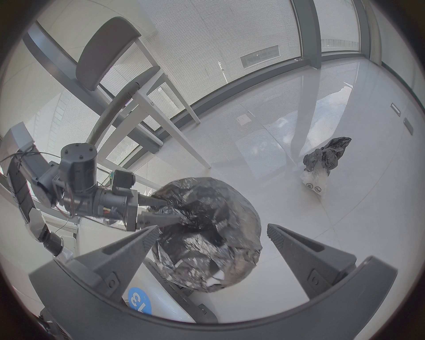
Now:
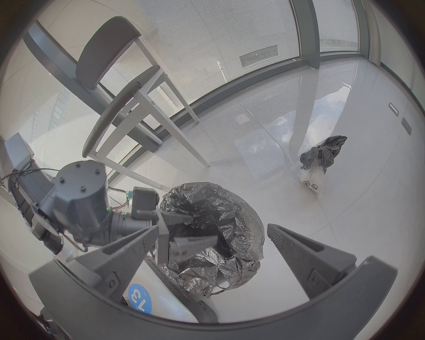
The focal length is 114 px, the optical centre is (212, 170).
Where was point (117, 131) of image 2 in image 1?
[117, 132]
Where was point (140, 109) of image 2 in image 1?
[139, 110]
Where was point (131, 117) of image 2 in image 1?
[131, 117]
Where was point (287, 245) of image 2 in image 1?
on the gripper
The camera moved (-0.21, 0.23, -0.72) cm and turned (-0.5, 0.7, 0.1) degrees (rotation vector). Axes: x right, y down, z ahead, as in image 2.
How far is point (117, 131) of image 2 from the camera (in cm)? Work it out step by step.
Same point in image 1: (117, 132)
Lens distortion: too large to triangulate
Depth by eye ≈ 29.6 cm
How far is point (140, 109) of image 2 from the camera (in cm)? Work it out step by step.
Same point in image 1: (139, 110)
Lens distortion: too large to triangulate
Depth by eye ≈ 26.6 cm
